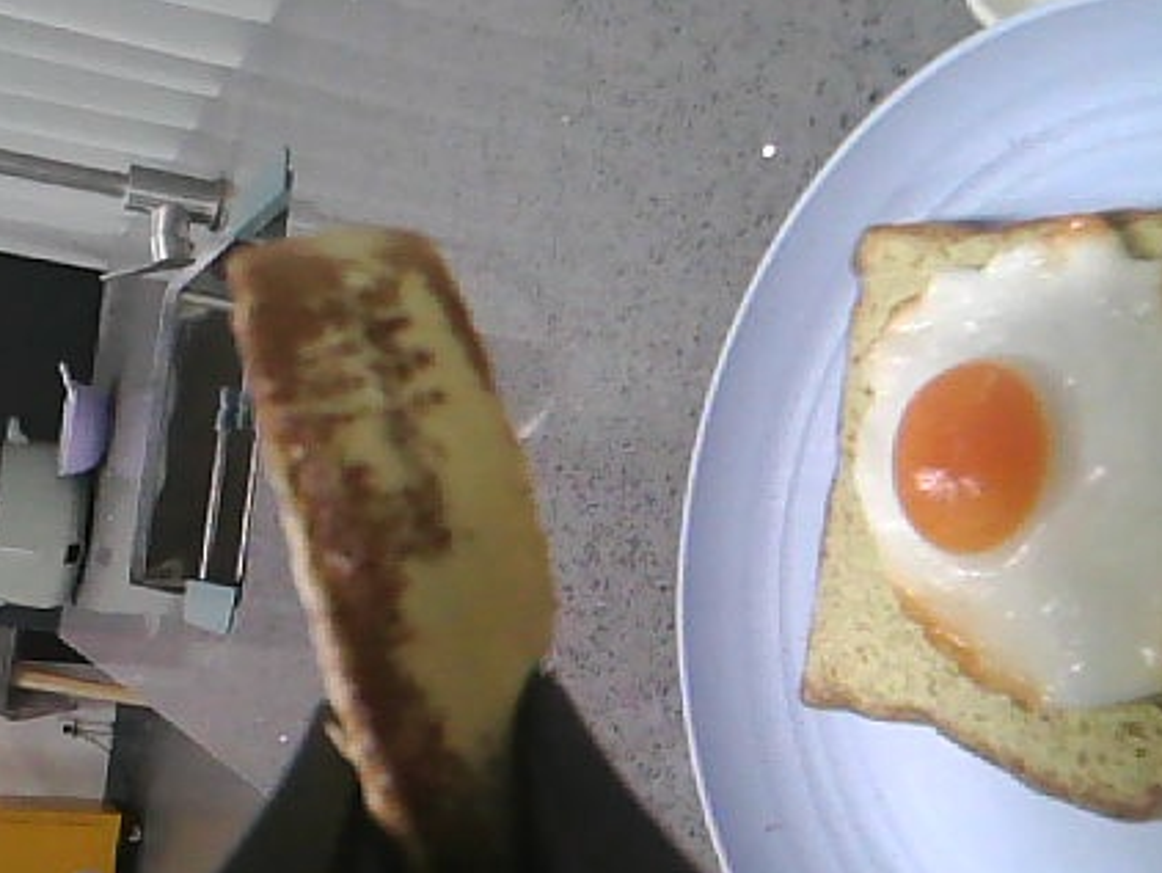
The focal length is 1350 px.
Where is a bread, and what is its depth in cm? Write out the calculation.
Pixel: (395, 464)
Endpoints: (335, 233), (498, 854)
Size in the image = √((498 - 335)² + (854 - 233)²) = 642 px
Physical size ≈ 4.9 cm
Distance = focal length · physical size / size in the image = 1350 · 4.9 / 642 = 10.3 cm
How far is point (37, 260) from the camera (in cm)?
202.4
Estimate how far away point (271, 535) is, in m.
0.906
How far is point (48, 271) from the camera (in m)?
2.035
